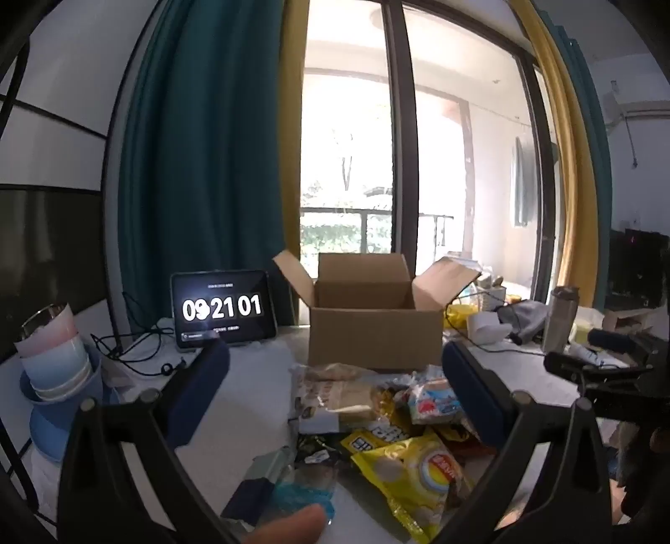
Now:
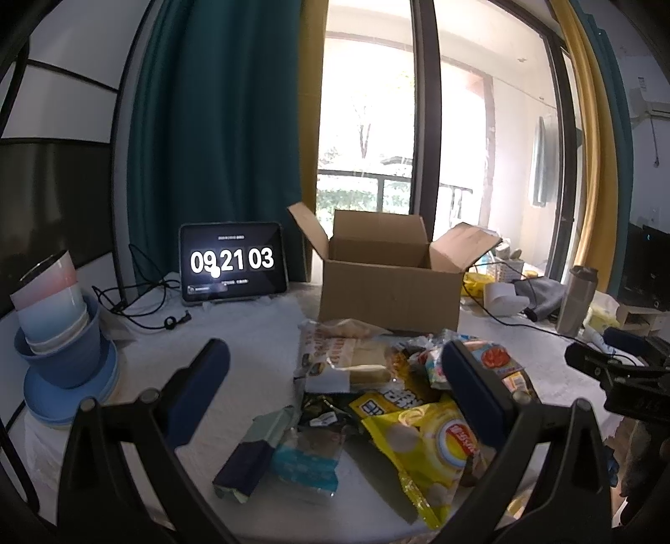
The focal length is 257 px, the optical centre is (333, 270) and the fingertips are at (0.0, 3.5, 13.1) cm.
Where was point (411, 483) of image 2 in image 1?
[399, 508]
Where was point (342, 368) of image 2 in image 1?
[331, 410]
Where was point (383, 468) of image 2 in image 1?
[374, 497]
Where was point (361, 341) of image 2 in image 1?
[348, 383]
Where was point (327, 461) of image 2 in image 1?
[323, 492]
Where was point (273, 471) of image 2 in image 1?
[274, 504]
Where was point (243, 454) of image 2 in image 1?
[245, 490]
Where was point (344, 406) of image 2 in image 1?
[335, 444]
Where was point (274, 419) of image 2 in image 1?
[272, 459]
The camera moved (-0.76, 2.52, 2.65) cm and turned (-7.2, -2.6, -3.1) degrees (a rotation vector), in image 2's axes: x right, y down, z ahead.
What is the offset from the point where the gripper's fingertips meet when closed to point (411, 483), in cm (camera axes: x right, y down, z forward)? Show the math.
Match in image 1: (399, 508)
Lens distortion: too large to triangulate
Depth ~ 14.8 cm
Right of the camera ~ 6.4 cm
Down from the camera ~ 17.5 cm
Offset = (right, down, depth) - fingertips = (6.4, 17.5, 14.8) - (0.0, 3.5, 13.1) = (6.4, 14.0, 1.7) cm
Is that point where the fingertips would close? no
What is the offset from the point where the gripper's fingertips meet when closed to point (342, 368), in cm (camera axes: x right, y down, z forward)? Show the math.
Match in image 1: (331, 410)
Lens distortion: too large to triangulate
Depth ~ 26.4 cm
Right of the camera ~ 1.0 cm
Down from the camera ~ 10.6 cm
Offset = (right, down, depth) - fingertips = (1.0, 10.6, 26.4) - (0.0, 3.5, 13.1) = (1.0, 7.1, 13.3) cm
Is that point where the fingertips would close? no
